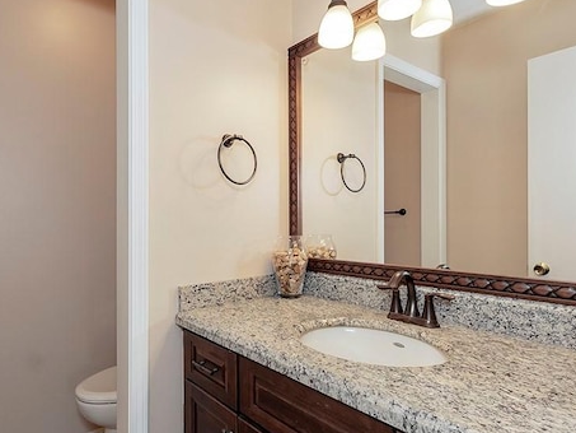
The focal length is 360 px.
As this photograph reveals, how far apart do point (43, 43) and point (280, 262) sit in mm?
1716

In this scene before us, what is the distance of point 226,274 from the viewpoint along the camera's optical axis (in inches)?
54.0

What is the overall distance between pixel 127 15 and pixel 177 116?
13.6 inches

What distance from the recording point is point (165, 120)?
1214 mm

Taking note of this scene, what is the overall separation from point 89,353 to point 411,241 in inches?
71.8

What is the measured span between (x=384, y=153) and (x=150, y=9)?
975 mm

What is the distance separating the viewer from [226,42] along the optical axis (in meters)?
1.41

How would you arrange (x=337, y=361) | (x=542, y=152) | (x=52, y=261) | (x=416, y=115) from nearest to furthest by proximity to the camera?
(x=337, y=361), (x=542, y=152), (x=416, y=115), (x=52, y=261)

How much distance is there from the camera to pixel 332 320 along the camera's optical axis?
45.7 inches

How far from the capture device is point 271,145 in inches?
61.0

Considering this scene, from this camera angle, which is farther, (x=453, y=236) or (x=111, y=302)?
(x=111, y=302)

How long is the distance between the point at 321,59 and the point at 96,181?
1410 millimetres

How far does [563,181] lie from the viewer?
1019 mm

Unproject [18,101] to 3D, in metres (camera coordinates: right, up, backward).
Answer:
(-1.39, 0.59, -1.73)

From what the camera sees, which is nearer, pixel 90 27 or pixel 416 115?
pixel 416 115

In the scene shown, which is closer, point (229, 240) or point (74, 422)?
point (229, 240)

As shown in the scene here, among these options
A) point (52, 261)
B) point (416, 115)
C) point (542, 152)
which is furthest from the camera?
point (52, 261)

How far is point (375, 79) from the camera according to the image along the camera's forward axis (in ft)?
4.77

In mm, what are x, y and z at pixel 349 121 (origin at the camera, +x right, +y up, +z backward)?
(244, 392, -1558)

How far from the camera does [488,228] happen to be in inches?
45.2

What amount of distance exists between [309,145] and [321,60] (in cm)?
36

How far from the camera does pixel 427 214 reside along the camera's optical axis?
131cm

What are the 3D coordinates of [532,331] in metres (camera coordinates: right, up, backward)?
(0.60, -0.29, -0.98)
